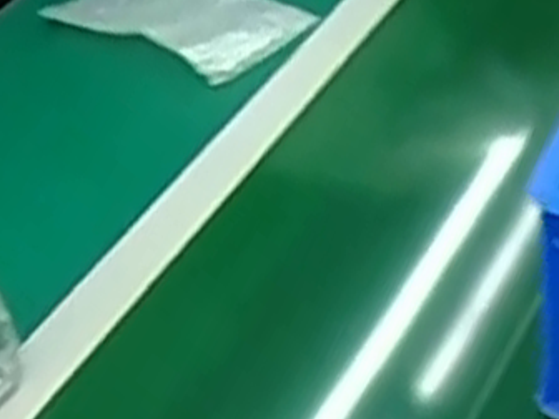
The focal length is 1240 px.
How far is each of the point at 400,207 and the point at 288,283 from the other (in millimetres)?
222

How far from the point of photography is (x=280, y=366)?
1.857 m

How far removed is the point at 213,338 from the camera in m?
1.853

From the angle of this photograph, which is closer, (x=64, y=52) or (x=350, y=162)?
(x=64, y=52)

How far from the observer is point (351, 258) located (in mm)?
1746

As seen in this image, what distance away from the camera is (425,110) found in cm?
155.8

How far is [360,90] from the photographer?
1.584m

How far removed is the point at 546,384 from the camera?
0.673 m

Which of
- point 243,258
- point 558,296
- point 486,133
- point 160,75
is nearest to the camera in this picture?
point 558,296

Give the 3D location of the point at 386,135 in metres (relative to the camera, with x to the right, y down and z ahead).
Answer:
(0.139, -0.096, 1.607)

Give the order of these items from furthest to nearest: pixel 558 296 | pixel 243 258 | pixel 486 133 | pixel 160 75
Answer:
pixel 243 258 → pixel 486 133 → pixel 160 75 → pixel 558 296

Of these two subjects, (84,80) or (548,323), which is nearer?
(548,323)

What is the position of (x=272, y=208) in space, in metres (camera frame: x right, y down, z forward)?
(-0.010, -0.001, 1.747)

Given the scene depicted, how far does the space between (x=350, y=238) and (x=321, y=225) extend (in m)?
0.044

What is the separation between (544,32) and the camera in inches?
55.20

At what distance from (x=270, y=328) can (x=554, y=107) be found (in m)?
0.590

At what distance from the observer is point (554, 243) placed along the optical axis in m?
0.600

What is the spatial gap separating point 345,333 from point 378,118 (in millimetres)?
373

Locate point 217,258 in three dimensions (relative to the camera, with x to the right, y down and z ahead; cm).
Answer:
(-9.0, 7.1, 180.5)

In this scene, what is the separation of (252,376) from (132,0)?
2.995ft

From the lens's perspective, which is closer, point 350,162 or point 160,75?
point 160,75

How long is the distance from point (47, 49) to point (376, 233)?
73.2cm

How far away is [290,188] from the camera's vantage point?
1.717 metres
